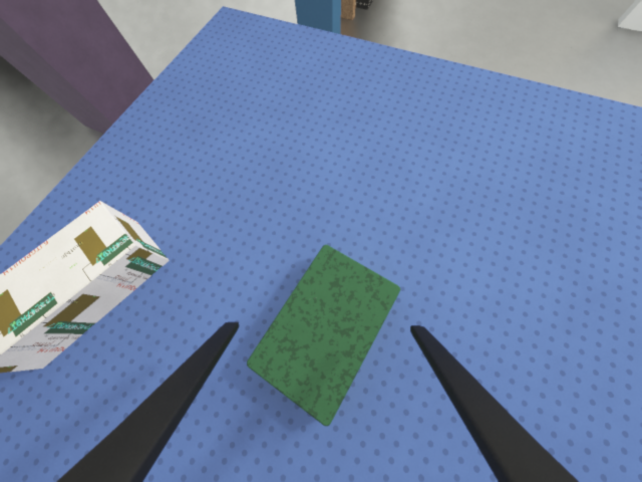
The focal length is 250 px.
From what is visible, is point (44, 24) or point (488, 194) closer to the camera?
point (488, 194)

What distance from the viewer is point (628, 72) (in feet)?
3.65

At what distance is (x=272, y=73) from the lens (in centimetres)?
29.5

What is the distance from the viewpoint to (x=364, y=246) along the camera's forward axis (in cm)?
21.5

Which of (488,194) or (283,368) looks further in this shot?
(488,194)

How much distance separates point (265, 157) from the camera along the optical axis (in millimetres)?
254

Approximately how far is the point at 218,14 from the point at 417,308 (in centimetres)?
44.2

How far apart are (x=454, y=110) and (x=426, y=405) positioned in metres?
0.27

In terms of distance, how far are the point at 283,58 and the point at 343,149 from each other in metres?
0.15

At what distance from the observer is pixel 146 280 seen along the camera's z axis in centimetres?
21.5

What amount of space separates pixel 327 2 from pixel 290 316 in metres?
1.31

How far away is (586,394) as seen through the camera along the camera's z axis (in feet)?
0.56

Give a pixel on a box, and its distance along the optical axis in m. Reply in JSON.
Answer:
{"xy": [71, 285], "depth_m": 0.174}

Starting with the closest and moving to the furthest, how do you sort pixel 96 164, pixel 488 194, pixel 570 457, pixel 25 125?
pixel 570 457, pixel 488 194, pixel 96 164, pixel 25 125

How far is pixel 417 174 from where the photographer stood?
237mm

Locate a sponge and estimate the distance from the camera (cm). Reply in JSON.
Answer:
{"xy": [324, 332], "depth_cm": 16.9}

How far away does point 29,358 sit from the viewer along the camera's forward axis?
7.06 inches

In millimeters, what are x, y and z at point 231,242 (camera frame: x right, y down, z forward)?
(-79, 1, 223)

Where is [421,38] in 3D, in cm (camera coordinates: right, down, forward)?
(50.5, -101.3, 126.5)
